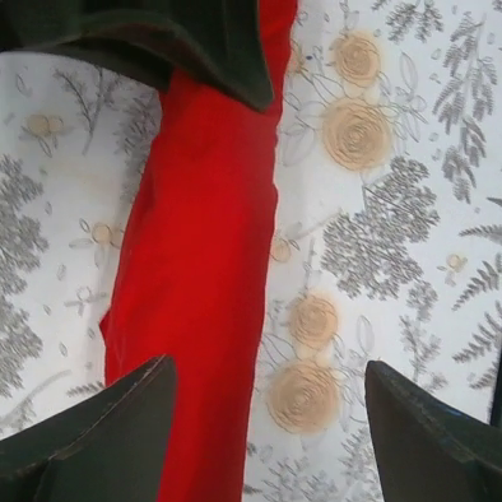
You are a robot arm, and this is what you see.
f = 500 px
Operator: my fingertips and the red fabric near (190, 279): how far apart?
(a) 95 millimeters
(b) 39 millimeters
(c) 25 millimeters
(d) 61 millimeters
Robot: d
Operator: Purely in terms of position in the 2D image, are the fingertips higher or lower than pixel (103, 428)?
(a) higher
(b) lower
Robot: a
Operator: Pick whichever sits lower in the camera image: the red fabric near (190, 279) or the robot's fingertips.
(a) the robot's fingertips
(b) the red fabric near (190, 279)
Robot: a
